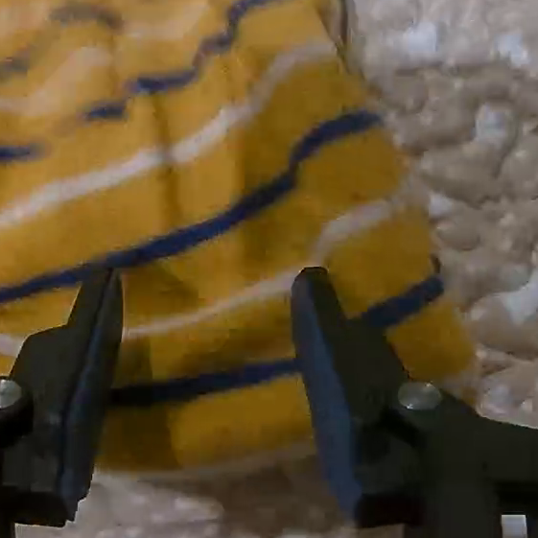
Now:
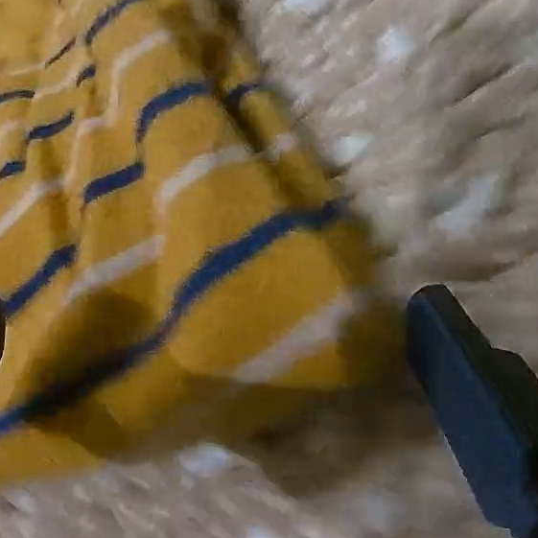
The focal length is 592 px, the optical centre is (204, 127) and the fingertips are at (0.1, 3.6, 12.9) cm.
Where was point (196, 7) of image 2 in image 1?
[334, 12]
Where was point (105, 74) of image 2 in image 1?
[253, 58]
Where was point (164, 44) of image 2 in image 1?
[334, 57]
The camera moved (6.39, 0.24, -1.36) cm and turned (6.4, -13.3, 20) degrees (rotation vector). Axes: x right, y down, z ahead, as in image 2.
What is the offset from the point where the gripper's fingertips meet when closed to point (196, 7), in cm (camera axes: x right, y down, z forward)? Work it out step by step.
In image 1: (334, 12)
Lens distortion: small
Without the rotation = (334, 12) rotated by (-6.4, 13.3, -20) degrees = (441, 9)
Disparity in x = 441 − 196 = 245 px
Pixels from centre = 441 − 204 = 237 px
Depth = (focal length × move right − pixels from centre × move ahead) / disparity = (592 × 6.39 − 237 × (-1.36)) / 245 = (3782.88 − (-322.32)) / 245 = 4105.2 / 245 = 16.8 cm
Right of the camera = (x − centre x) × depth / focal length = (196 − 204) × 16.8 / 592 = -0.2 cm
Down from the camera = (y − centre y) × depth / focal length = (7 − 127) × 16.8 / 592 = -3.4 cm
Offset = (right, down, depth) − fingertips = (-0.2, -3.4, 16.8) − (0.1, 3.6, 12.9) = (-0.3, -7.0, 3.9) cm
Between the fingers? no
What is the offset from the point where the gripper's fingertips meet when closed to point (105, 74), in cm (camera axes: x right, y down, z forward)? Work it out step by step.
In image 1: (253, 58)
Lens distortion: small
Without the rotation = (253, 58) rotated by (-6.4, 13.3, -20) degrees = (376, 84)
Disparity in x = 376 − 105 = 271 px
Pixels from centre = 376 − 204 = 172 px
Depth = (focal length × move right − pixels from centre × move ahead) / disparity = (592 × 6.39 − 172 × (-1.36)) / 271 = (3782.88 − (-233.92)) / 271 = 4016.8 / 271 = 14.8 cm
Right of the camera = (x − centre x) × depth / focal length = (105 − 204) × 14.8 / 592 = -2.5 cm
Down from the camera = (y − centre y) × depth / focal length = (74 − 127) × 14.8 / 592 = -1.3 cm
Offset = (right, down, depth) − fingertips = (-2.5, -1.3, 14.8) − (0.1, 3.6, 12.9) = (-2.6, -4.9, 1.9) cm
Between the fingers? no
